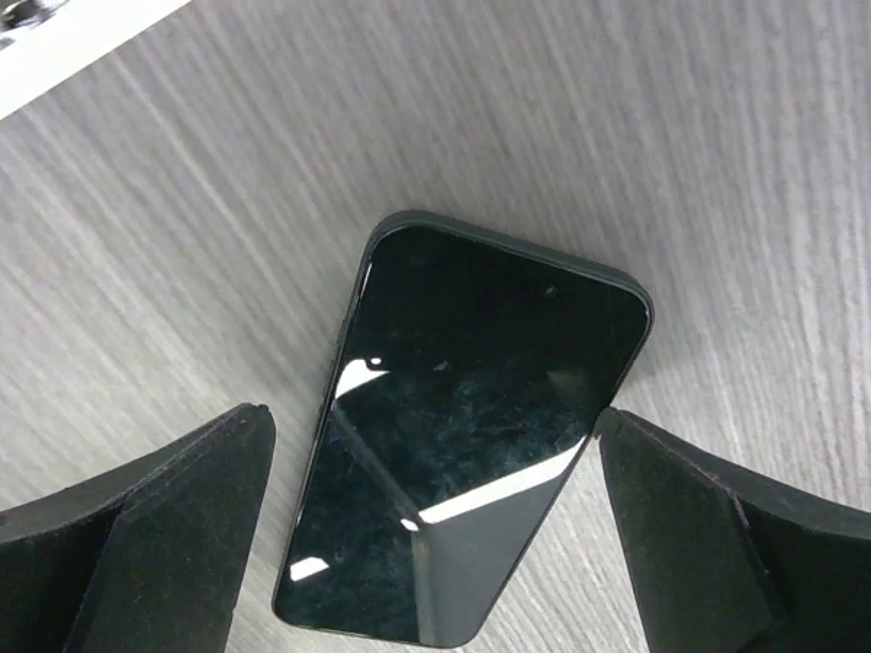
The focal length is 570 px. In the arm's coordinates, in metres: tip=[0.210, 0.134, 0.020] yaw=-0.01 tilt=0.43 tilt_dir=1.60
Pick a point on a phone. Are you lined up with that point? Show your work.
Phone: at (487, 347)
Spot straight below the gripper: (435, 420)
Offset right in the picture ≈ 0.013 m
Offset up in the picture ≈ 0.022 m
Picture right, in the arm's axes = (cos(yaw), sin(yaw)) = (cos(-0.01), sin(-0.01)) = (1.000, -0.010)
Picture up, in the arm's axes = (-sin(yaw), cos(yaw)) = (0.010, 1.000)
Move = offset right * picture right + offset up * picture up = 0.013 * (1.000, -0.010) + 0.022 * (0.010, 1.000) = (0.013, 0.022) m
Goal = tip + move = (0.210, 0.134) + (0.013, 0.022) = (0.223, 0.156) m
Length of the move = sqrt(0.013^2 + 0.022^2) = 0.026 m
Lined up (within 0.02 m)? 0.026 >= 0.02, so no
